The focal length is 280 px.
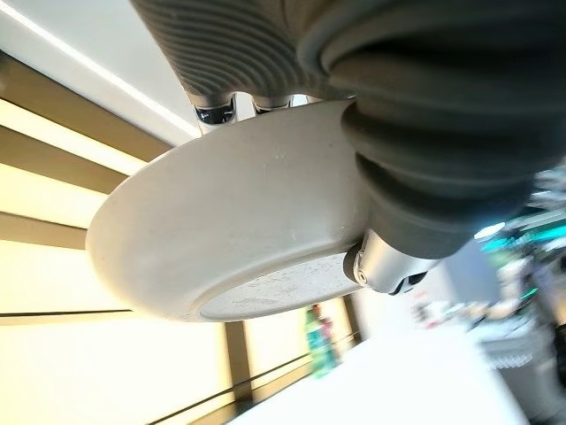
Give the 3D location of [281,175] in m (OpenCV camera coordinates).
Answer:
(-0.002, -0.017, 0.089)

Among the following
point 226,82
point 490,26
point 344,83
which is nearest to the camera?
point 490,26

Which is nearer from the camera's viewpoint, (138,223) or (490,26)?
(490,26)

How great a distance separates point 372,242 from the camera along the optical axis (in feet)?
0.306

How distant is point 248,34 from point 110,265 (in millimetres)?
94

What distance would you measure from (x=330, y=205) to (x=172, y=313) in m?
0.083

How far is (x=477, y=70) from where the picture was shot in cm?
4.7

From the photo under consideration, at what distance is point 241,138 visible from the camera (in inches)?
3.51

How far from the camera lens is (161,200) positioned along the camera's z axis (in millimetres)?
94

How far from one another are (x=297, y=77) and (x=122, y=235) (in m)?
0.082

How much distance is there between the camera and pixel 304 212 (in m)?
0.090

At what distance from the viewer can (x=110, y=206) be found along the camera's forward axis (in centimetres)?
10.2

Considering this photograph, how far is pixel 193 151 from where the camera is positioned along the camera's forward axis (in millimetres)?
92

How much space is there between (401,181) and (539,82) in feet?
0.099

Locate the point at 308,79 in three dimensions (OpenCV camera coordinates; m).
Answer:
(0.006, -0.049, 0.091)

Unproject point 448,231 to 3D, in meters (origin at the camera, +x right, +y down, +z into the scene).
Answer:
(0.042, 0.001, 0.072)

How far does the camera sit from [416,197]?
2.68 inches

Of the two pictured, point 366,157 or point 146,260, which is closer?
point 366,157

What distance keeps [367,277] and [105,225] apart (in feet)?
0.334

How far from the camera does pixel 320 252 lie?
95mm

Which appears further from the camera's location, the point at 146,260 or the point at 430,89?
the point at 146,260

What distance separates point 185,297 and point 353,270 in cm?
6.8

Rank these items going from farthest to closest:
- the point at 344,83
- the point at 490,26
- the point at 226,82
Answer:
the point at 226,82
the point at 344,83
the point at 490,26
